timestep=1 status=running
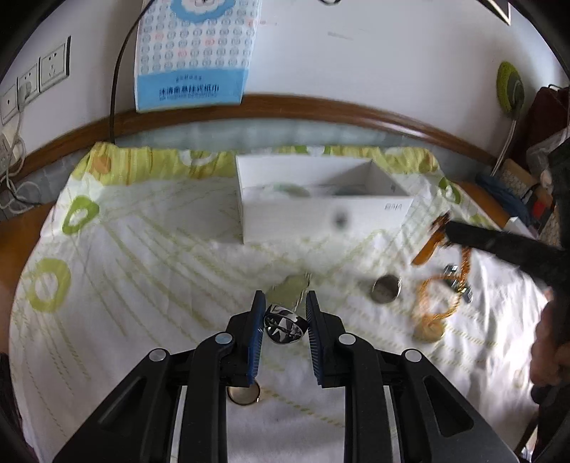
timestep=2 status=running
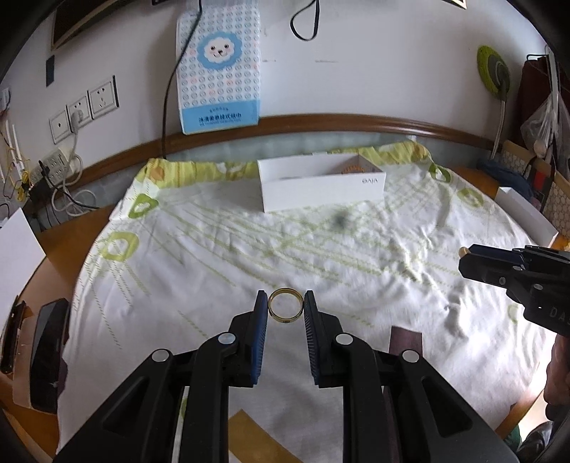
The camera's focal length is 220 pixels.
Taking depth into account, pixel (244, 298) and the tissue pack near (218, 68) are 369 millimetres apart.
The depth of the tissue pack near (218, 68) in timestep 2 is 276 millimetres.
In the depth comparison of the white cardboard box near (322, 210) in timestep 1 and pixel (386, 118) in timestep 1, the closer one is the white cardboard box near (322, 210) in timestep 1.
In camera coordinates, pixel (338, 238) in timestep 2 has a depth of 254 millimetres.
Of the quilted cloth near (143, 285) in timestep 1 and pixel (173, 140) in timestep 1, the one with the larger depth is pixel (173, 140) in timestep 1.
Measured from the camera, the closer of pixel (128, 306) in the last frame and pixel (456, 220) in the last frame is pixel (128, 306) in the last frame.
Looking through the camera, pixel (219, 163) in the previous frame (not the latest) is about 302 millimetres away.
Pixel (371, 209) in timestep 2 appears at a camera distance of 300 millimetres.
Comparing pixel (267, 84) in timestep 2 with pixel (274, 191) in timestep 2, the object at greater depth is pixel (267, 84) in timestep 2.
